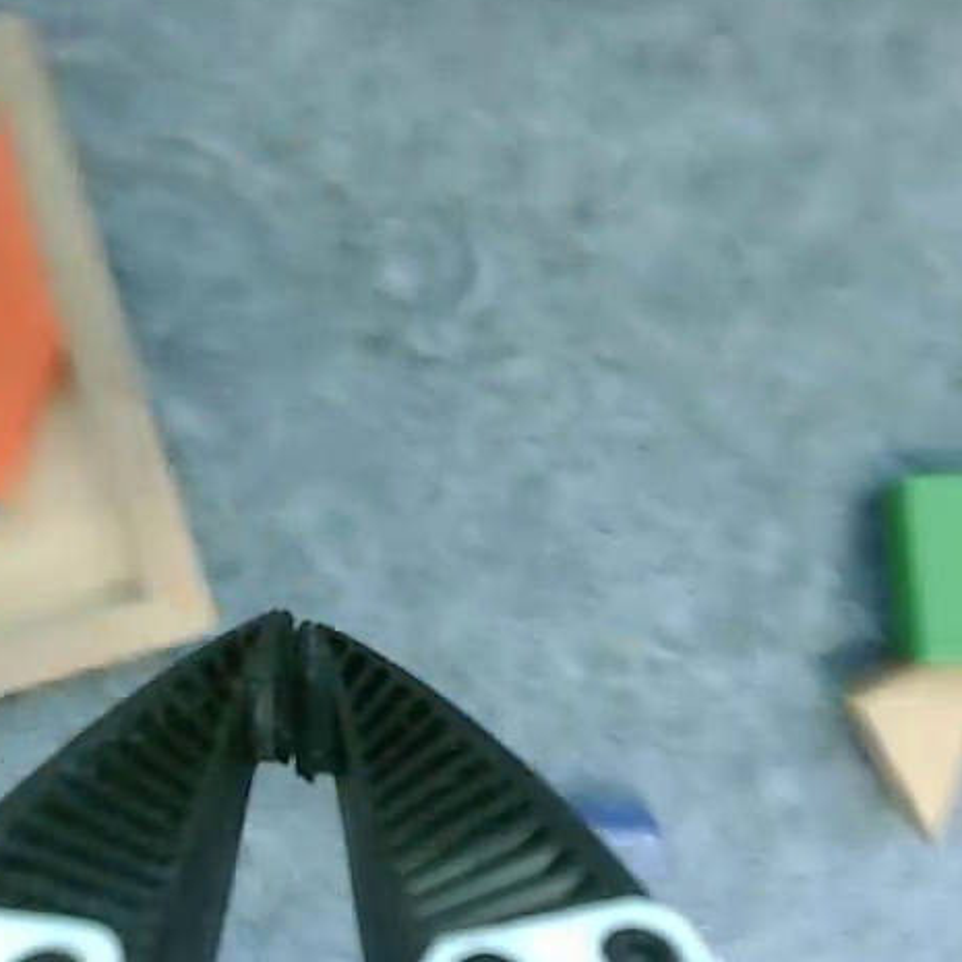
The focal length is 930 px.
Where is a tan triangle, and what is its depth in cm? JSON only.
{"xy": [917, 714], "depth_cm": 17.4}
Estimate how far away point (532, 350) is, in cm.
17.8
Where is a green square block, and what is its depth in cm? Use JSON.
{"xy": [940, 516], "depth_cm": 16.9}
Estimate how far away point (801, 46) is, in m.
0.171
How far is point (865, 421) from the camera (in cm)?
17.7
